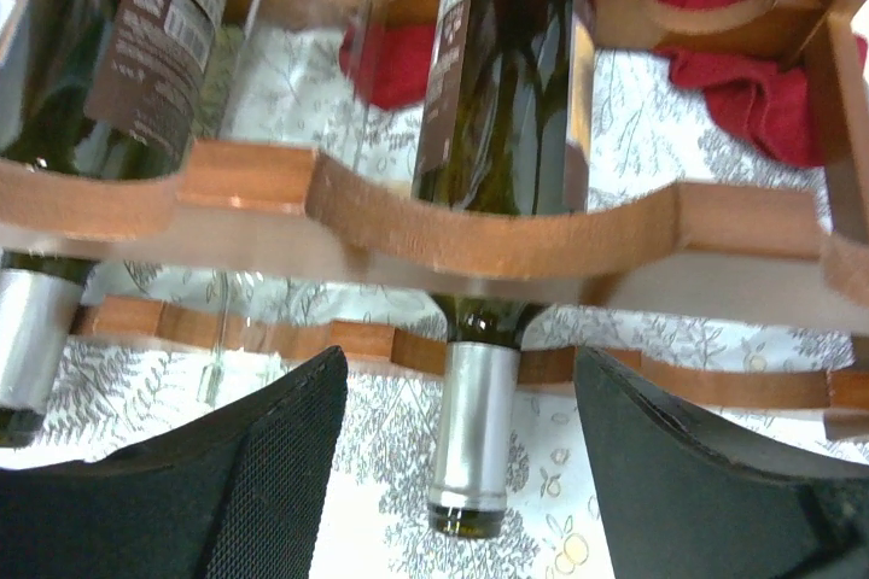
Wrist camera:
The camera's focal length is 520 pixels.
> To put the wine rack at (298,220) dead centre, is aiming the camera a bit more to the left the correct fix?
Yes
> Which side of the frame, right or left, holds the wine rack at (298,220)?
Left
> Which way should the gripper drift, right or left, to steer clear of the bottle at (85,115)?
Right
